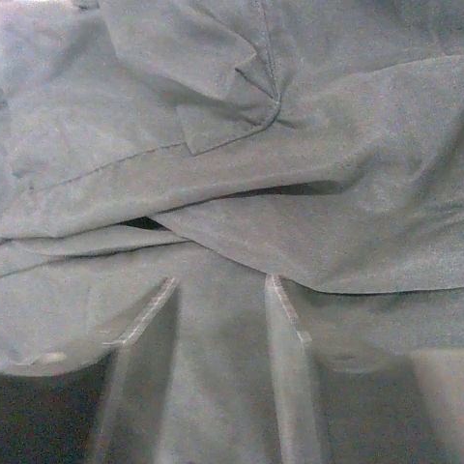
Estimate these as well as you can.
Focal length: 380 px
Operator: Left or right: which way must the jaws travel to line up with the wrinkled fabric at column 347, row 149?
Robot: right
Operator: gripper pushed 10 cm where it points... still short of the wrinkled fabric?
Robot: no
